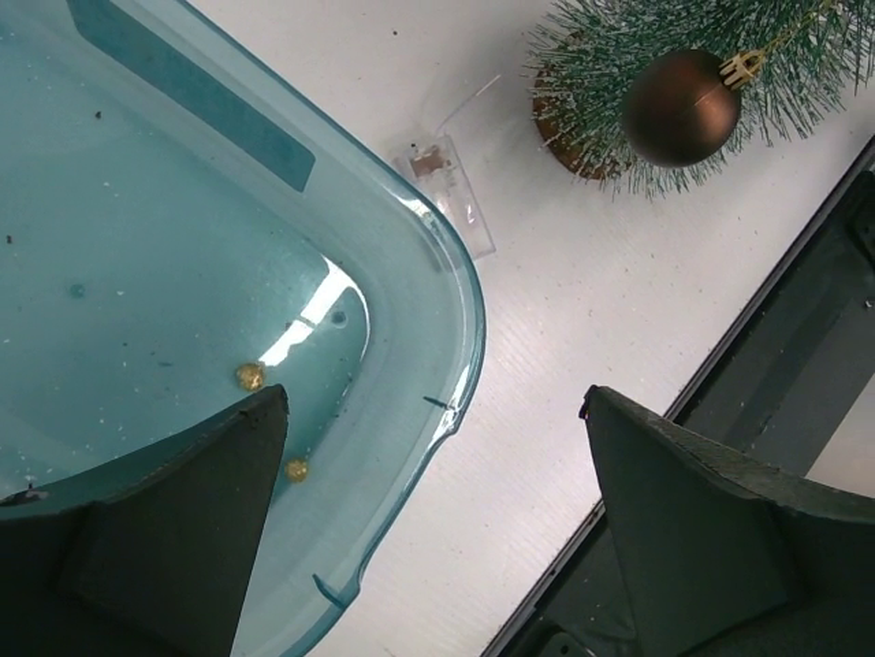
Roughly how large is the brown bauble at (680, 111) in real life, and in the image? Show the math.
Physical size ≈ 4.5 cm
Edges: (654, 61), (705, 158)
Size in the image = √((705 − 654)² + (158 − 61)²) = 110 px
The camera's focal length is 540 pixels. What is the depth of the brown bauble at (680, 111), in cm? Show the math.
Depth = focal length × physical size ÷ size in the image = 540 × 4.5 ÷ 110 = 22.1 cm
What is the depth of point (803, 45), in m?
0.212
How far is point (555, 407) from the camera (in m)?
0.372
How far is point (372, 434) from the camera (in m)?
0.296
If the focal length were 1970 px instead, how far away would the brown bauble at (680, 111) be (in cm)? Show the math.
Depth = focal length × physical size ÷ size in the image = 1970 × 4.5 ÷ 110 = 80.6 cm
